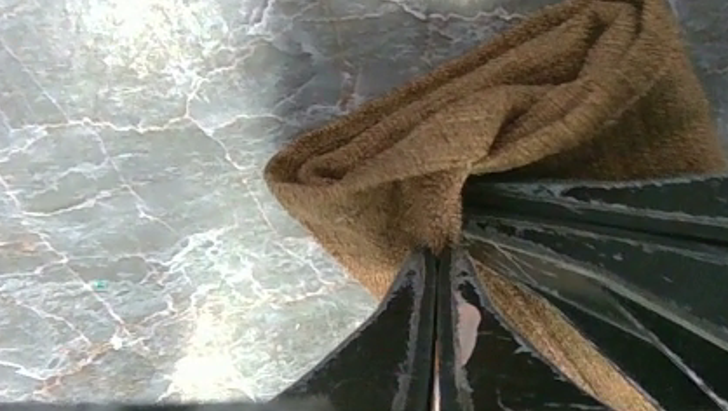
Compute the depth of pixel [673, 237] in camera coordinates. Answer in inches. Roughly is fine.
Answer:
approximately 5 in
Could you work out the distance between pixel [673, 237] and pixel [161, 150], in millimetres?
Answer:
approximately 103 mm
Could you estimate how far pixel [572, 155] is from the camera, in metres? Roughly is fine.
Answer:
approximately 0.14 m
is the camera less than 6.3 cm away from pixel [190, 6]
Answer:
no
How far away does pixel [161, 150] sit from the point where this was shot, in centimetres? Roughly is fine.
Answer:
approximately 16 cm
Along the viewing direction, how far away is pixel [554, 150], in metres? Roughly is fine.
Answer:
approximately 0.14 m
